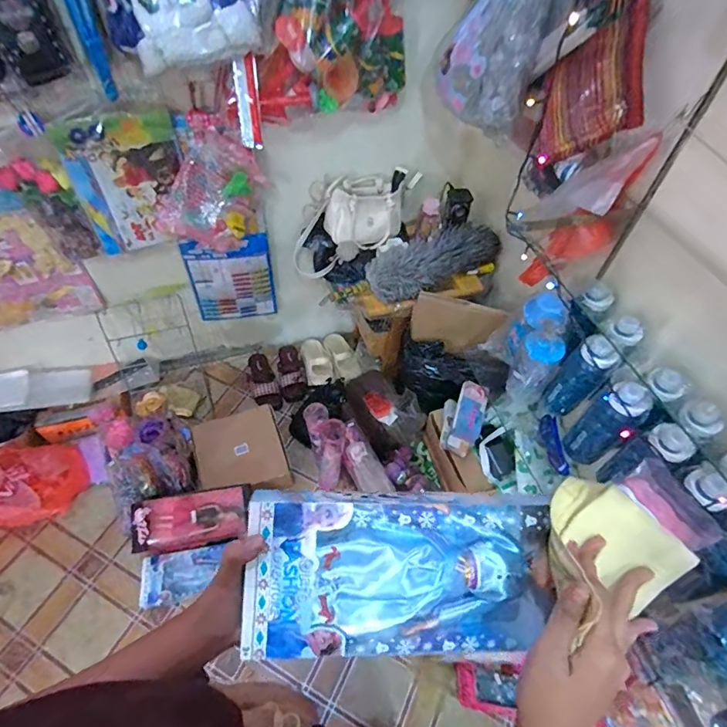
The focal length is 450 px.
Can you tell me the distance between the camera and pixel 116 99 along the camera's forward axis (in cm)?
94.3

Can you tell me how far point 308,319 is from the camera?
1715 mm

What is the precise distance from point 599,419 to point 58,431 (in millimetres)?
1568

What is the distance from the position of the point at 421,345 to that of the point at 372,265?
0.852ft

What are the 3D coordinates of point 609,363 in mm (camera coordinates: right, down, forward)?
(450, -1, 831)

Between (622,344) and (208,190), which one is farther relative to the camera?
(208,190)

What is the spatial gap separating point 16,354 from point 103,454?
16.33 inches

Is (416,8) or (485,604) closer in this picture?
(485,604)

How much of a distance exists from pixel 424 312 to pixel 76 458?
118.1 cm

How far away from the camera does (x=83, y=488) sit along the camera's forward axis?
1.436m

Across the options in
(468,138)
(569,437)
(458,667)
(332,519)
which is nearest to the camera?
(332,519)

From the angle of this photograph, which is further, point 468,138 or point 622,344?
point 468,138

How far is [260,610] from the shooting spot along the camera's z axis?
353mm

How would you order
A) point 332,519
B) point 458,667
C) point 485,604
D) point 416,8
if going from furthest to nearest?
point 458,667 → point 416,8 → point 485,604 → point 332,519

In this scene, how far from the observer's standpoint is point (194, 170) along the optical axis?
108.1 centimetres

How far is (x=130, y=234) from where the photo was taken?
114.1 centimetres

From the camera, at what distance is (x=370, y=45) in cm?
91.0

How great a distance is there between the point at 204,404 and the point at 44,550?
0.619m

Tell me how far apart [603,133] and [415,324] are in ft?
2.067

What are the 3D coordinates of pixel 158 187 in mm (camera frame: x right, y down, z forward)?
(-495, -426, 1097)

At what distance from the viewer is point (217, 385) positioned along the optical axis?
170.5 centimetres

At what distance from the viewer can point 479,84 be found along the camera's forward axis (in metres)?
0.906

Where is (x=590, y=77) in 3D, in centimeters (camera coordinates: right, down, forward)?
(37.8, -47.6, 75.6)
